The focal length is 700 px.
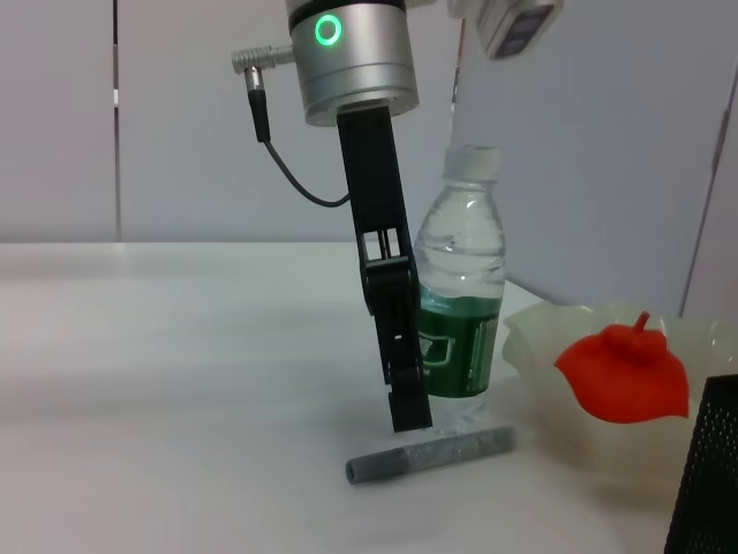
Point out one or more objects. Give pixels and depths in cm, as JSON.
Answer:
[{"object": "upright bottle", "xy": [460, 302], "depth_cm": 40.6}]

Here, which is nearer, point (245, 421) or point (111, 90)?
point (245, 421)

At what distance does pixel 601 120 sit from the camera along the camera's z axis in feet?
2.172

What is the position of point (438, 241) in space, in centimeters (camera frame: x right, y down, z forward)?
(3.6, -2.2, 40.7)

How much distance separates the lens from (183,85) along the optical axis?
2.532 feet

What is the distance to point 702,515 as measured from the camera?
0.284 meters

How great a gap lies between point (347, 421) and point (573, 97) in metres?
0.428

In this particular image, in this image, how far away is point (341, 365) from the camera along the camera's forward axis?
52.4cm

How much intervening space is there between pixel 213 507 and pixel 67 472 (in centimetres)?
8.1

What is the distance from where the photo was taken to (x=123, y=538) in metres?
0.317

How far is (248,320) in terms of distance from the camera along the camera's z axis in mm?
595

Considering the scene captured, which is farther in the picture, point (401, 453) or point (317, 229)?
point (317, 229)

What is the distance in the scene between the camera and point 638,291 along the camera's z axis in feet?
2.060

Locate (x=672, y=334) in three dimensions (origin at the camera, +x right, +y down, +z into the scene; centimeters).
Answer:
(22.2, 4.1, 52.8)

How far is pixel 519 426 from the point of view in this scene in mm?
457

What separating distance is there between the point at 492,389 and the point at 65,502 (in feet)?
0.955

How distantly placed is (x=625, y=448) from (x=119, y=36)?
636 millimetres

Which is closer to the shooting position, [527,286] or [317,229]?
[527,286]
